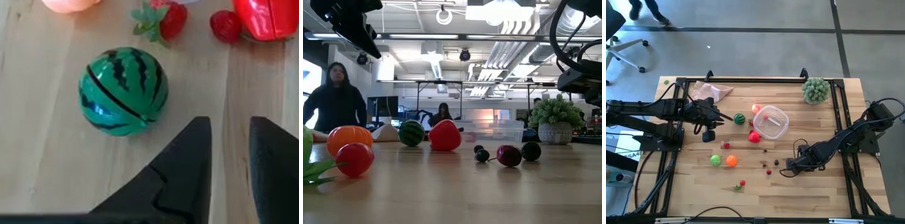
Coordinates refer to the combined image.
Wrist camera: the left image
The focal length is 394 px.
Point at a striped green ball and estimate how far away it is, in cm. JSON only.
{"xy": [123, 90], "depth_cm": 25.0}
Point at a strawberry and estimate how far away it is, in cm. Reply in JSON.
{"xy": [163, 20], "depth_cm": 30.4}
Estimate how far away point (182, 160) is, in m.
0.078
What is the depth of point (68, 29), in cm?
33.5
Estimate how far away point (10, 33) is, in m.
0.338
